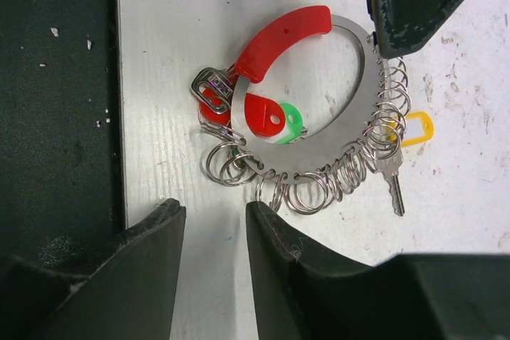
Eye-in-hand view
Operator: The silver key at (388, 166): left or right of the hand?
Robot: Right.
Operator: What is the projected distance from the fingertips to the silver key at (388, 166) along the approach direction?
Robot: 0.054 m.
